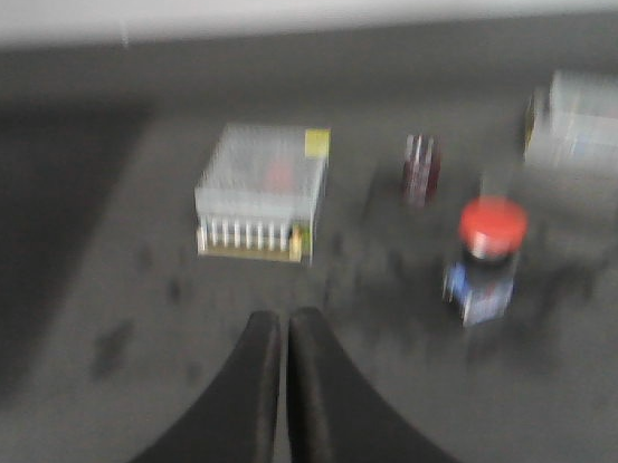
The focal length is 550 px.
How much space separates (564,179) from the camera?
1.698ft

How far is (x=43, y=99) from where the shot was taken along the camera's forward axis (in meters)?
0.667

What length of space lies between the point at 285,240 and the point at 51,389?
0.637ft

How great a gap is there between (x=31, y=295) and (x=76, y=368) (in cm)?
8.8

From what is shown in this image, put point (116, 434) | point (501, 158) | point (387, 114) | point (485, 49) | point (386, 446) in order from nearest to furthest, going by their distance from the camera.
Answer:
point (386, 446) < point (116, 434) < point (501, 158) < point (387, 114) < point (485, 49)

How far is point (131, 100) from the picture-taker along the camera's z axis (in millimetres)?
659

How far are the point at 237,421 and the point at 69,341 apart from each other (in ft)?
1.140

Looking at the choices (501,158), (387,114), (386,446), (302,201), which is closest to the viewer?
(386,446)

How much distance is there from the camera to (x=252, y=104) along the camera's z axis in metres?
0.642

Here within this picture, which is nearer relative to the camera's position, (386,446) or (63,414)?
(386,446)

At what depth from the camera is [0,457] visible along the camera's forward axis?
12.64 inches

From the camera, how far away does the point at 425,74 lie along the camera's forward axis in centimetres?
69.2

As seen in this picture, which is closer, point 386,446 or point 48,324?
point 386,446

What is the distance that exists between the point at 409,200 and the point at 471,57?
0.327 metres

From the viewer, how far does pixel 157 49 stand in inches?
30.85

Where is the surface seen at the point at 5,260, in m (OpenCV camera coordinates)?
(-0.249, 0.024, 0.447)

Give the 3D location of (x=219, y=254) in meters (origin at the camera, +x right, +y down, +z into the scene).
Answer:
(-0.072, 0.019, 0.446)

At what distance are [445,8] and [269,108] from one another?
40.8 centimetres

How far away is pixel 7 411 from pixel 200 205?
0.193 meters

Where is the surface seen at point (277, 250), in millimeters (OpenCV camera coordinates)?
(-25, 15, 446)

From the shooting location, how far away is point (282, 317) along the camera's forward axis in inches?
15.59

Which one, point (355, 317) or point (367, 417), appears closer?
point (367, 417)

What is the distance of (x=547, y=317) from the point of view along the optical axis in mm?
396
